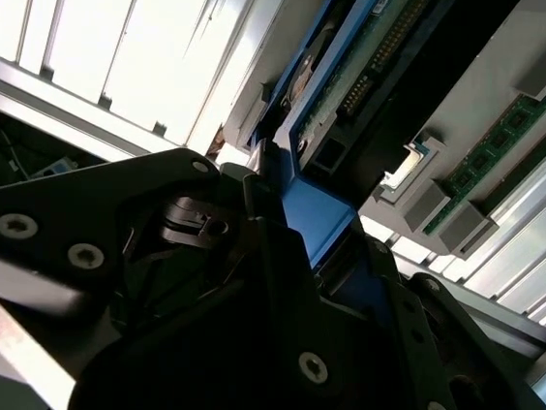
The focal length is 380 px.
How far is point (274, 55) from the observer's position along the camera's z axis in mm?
242

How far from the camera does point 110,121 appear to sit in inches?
10.37

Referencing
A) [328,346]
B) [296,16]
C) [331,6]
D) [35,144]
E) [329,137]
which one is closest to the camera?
[328,346]

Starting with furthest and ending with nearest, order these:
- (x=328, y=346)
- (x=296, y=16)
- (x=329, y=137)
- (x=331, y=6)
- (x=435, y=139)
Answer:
(x=435, y=139), (x=296, y=16), (x=331, y=6), (x=329, y=137), (x=328, y=346)

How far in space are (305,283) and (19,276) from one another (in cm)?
5.4

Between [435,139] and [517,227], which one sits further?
[517,227]

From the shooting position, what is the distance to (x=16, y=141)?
1.123m

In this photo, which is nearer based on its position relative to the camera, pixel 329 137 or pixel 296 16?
pixel 329 137

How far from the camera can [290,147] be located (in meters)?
0.138

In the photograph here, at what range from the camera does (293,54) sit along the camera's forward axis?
0.778 ft

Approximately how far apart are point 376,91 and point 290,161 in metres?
0.034

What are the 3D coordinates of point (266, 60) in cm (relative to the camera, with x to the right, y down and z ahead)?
(-0.4, -9.2, 24.4)

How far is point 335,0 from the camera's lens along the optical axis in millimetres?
200

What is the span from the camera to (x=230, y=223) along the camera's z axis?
109 mm

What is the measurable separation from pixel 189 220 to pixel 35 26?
21.3cm

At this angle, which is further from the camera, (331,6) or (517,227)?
(517,227)

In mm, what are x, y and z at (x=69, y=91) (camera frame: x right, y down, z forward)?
(-137, -76, 254)

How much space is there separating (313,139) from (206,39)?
150mm

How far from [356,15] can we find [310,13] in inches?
3.96

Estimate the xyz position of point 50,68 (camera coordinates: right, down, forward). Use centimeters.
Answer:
(-14.5, -8.9, 24.6)

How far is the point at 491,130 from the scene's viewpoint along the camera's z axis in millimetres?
257

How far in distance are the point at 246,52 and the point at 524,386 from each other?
0.721 ft

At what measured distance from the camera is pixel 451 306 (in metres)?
0.114
